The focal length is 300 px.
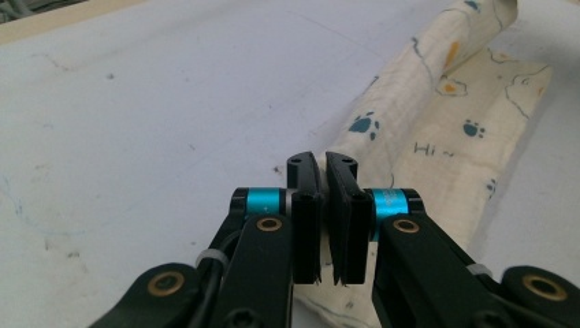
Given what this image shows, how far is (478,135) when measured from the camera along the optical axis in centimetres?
22.2

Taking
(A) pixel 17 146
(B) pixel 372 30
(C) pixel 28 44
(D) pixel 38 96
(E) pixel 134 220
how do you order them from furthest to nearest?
(B) pixel 372 30 → (C) pixel 28 44 → (D) pixel 38 96 → (A) pixel 17 146 → (E) pixel 134 220

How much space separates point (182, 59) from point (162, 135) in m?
0.090

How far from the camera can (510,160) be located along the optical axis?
211mm

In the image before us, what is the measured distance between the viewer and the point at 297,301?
14.0 centimetres

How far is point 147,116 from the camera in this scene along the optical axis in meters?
0.207

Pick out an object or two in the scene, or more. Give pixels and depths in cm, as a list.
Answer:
- cloth (439,137): 21.4 cm

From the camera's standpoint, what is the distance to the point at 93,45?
0.253 m

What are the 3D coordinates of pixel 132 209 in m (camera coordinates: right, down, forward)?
(-0.087, 0.025, 0.162)

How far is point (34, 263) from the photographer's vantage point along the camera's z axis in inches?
5.54

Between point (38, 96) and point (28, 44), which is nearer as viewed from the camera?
point (38, 96)

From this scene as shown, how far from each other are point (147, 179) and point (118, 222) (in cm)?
2.9

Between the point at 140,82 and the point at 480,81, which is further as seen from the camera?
the point at 480,81

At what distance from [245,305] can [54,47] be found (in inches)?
11.82

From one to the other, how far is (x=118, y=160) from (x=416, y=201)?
17.3 cm

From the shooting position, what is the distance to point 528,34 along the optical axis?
0.343m

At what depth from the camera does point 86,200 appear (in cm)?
16.4

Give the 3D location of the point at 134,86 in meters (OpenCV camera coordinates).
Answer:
(-0.118, -0.059, 0.225)
